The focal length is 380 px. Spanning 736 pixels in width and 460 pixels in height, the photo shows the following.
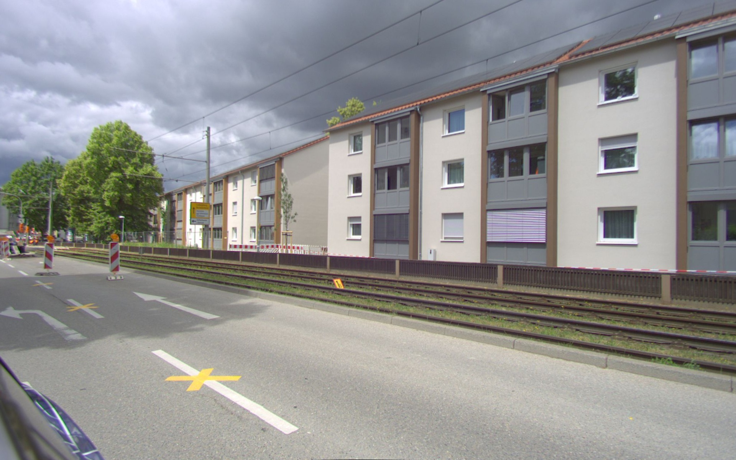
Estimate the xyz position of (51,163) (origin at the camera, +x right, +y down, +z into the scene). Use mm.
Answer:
(-53758, -10969, 66224)

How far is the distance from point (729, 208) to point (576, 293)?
6.46 metres

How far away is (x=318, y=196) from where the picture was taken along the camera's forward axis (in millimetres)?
33881

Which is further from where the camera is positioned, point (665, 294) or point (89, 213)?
point (89, 213)

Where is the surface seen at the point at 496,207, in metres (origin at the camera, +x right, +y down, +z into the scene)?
(5.94, -0.91, 16.92)

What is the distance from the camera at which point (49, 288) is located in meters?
11.8

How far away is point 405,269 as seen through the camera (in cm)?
1409

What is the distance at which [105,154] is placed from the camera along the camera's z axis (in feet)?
171

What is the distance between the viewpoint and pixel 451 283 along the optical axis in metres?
12.7

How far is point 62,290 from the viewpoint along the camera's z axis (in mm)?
11169

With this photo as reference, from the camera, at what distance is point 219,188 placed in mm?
42299

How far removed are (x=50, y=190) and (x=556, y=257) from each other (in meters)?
73.2

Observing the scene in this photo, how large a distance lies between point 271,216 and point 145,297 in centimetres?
2331

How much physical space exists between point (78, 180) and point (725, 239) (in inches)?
2789

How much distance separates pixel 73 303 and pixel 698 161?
1836 cm

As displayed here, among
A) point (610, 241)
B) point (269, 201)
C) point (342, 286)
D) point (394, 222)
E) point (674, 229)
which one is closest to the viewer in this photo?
point (342, 286)

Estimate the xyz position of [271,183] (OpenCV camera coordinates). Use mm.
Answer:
(-7808, -3782, 32730)

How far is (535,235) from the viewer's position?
15835 mm

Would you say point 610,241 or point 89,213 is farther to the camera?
point 89,213

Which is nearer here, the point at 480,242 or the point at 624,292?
the point at 624,292

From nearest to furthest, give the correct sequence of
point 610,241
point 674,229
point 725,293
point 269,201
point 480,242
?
point 725,293
point 674,229
point 610,241
point 480,242
point 269,201

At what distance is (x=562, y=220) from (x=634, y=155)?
10.8ft

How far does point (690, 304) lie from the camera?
8531 millimetres
